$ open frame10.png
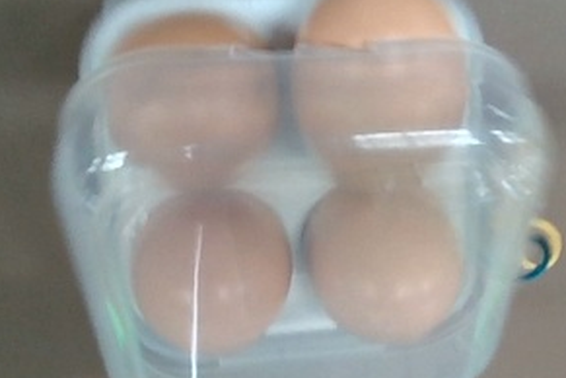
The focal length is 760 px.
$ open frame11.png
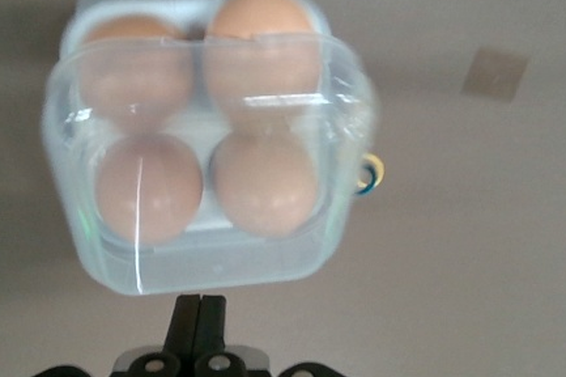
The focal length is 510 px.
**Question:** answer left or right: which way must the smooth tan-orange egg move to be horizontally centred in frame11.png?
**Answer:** right

